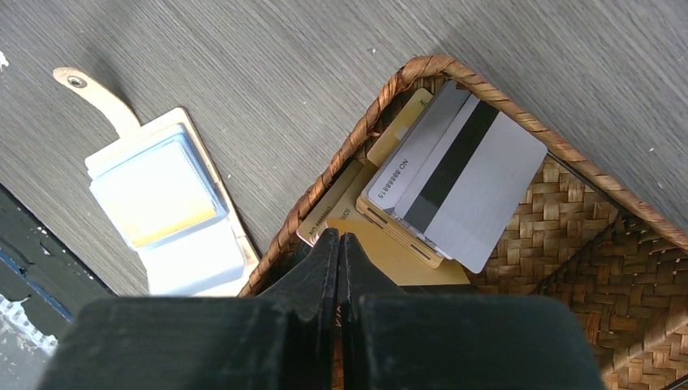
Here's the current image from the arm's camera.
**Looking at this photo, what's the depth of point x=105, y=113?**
25.1 cm

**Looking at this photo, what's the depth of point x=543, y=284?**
22.3 cm

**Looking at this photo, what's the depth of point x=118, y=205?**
26.7 cm

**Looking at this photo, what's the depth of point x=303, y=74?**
21.9 cm

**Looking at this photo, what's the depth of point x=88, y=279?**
31.6 cm

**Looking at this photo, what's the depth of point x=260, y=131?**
23.7 cm

